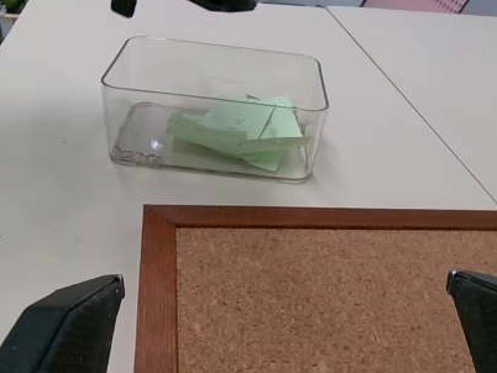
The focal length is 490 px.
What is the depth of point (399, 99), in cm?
45.2
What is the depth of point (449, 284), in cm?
10.2
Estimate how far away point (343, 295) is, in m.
0.239
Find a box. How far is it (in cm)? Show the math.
Location: (204, 108)
Edge pixels: (103, 97), (323, 121)
Span in the image = √((323 - 103)² + (121 - 97)²) = 221 px
Real span ≈ 15.0 cm
Depth = focal length × real span / span in the image = 490 × 15.0 / 221 = 33.3 cm
